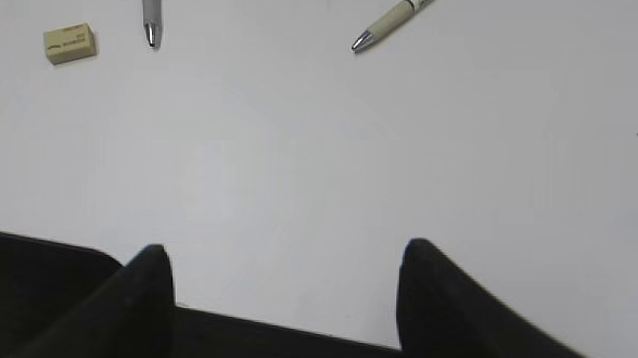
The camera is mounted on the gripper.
Will the fingertips go beyond the eraser near [69, 42] if the gripper is pushed forward 460 millimetres? Return JSON.
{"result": true}
Quick check: is the eraser near [69, 42] left or right of the hand in the frame? Return JSON.
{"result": "left"}
